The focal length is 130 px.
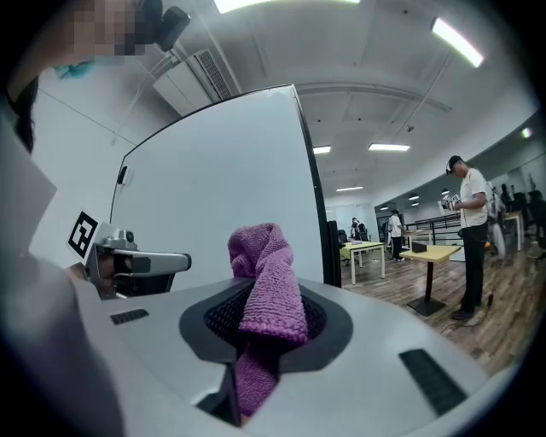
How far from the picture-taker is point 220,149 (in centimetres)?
39.4

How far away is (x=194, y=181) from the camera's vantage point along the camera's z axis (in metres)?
0.394

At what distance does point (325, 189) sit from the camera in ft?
15.411

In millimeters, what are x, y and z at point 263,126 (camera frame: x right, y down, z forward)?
(-22, -294, 380)

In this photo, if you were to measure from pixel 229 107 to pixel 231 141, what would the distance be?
0.200 m

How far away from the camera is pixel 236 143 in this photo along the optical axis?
0.387 m

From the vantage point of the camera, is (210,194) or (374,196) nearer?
(210,194)

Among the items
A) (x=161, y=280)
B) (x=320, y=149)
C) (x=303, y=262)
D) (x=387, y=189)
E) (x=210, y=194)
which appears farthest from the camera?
(x=387, y=189)

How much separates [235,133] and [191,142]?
0.198m

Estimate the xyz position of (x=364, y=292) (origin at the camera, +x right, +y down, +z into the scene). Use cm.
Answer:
(161.5, 131.5, 171.3)

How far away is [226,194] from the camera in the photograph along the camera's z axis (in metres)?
0.365

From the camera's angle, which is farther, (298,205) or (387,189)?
(387,189)

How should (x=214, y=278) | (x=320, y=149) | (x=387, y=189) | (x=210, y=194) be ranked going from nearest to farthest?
(x=214, y=278)
(x=210, y=194)
(x=320, y=149)
(x=387, y=189)

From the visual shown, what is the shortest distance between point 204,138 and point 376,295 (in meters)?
2.713

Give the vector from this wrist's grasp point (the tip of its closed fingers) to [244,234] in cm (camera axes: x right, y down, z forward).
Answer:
(-1.5, -3.7, 0.3)

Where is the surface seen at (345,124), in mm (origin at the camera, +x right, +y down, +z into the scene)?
(1827, -2212, 2492)

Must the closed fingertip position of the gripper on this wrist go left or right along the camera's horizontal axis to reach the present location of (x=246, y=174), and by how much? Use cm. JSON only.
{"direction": "left", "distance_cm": 6.2}

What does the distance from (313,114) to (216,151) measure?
2972mm

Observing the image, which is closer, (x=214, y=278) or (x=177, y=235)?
(x=214, y=278)

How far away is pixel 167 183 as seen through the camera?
0.418 metres

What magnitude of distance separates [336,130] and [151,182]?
148.91 inches

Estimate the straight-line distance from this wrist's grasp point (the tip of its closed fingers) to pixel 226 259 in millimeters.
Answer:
267

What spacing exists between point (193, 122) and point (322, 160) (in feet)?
15.066

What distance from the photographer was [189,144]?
1.403ft

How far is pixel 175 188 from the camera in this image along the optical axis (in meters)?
0.407

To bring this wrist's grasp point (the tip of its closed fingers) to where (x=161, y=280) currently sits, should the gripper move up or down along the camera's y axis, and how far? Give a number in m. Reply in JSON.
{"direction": "down", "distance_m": 0.042}

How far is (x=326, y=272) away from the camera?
0.283 m
